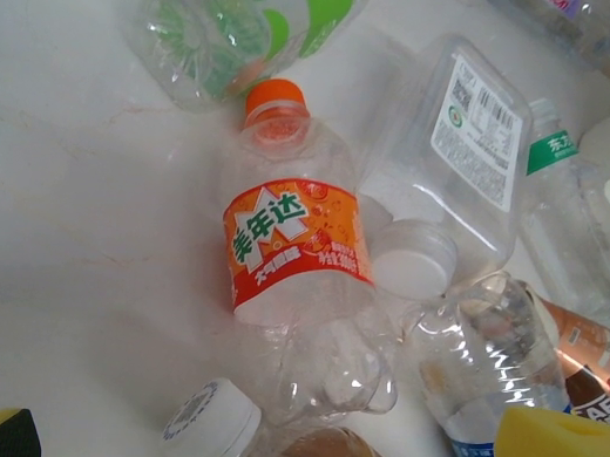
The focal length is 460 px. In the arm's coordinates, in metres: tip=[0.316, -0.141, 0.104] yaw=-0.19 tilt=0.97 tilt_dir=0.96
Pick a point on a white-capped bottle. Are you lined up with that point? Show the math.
White-capped bottle: at (216, 429)
Spot straight below the gripper: (172, 439)
Gap right in the picture: about 0.011 m
Gap up in the picture: about 0.002 m
Picture right, in the arm's axes = (cos(yaw), sin(yaw)) = (cos(-0.19), sin(-0.19)) = (0.982, -0.189)
Picture up, in the arm's axes = (-sin(yaw), cos(yaw)) = (0.189, 0.982)
Move = gap right * picture right + gap up * picture up = 0.011 * (0.982, -0.189) + 0.002 * (0.189, 0.982) = (0.011, 0.000) m
New position = tip + move = (0.316, -0.141) + (0.011, 0.000) = (0.327, -0.141) m
Length of the move = sqrt(0.011^2 + 0.000^2) = 0.011 m
Lined up (within 0.02 m)? 0.011 < 0.02, so yes
